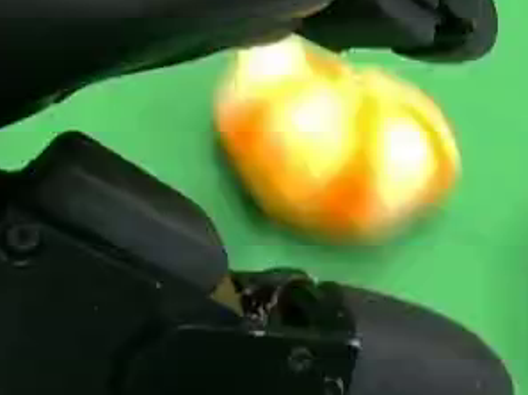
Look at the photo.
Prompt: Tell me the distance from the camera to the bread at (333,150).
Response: Its depth is about 27.0 cm.

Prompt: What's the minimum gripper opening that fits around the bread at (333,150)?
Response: About 10.5 cm, judging by the image.

